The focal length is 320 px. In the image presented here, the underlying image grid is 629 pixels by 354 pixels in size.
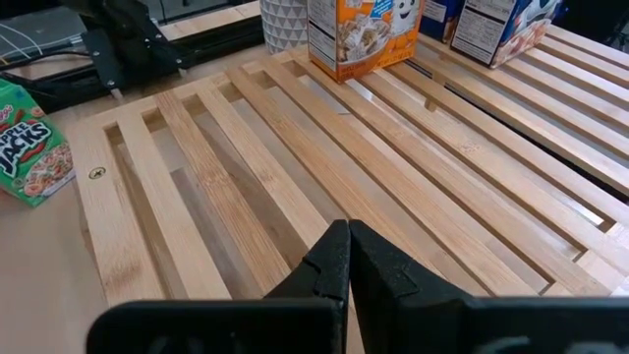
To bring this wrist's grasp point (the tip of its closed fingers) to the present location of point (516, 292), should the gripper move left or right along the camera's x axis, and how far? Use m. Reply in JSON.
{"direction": "right", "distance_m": 0.075}

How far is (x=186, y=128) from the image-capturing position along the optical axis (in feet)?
0.678

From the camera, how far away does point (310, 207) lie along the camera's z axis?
0.547ft

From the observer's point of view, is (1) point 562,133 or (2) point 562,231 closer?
(2) point 562,231

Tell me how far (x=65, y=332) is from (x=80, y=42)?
1.782 ft

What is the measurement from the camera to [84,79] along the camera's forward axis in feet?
1.642

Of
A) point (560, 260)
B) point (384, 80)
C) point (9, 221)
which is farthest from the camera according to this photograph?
point (9, 221)

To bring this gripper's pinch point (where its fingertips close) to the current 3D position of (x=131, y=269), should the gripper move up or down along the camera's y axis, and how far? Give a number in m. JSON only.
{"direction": "down", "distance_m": 0.024}

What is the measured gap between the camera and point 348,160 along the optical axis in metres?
0.198

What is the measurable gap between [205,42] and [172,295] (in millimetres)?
549

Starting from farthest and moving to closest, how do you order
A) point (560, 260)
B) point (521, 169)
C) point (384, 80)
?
point (384, 80) → point (521, 169) → point (560, 260)

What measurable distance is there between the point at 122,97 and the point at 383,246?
0.556m

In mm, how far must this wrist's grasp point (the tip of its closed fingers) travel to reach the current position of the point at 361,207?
59

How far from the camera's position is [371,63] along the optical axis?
241mm

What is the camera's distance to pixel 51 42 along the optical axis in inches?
23.91

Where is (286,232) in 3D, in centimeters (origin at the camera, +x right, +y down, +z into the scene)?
(-1.6, 2.8, 16.1)

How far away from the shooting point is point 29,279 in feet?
1.034

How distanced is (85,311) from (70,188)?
17.3 cm

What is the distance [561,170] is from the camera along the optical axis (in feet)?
0.596

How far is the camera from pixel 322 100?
225mm

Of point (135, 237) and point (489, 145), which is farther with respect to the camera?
point (489, 145)

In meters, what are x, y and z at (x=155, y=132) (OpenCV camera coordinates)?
(-0.112, -0.031, 0.216)

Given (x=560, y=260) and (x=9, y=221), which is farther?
(x=9, y=221)

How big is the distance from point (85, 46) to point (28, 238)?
15.93 inches

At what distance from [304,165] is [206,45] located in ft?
1.613

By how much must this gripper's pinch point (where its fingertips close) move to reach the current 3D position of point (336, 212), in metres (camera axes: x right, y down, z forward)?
(-0.001, 0.001, 0.063)

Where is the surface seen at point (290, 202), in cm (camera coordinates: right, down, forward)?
(-1.5, 1.3, 16.9)
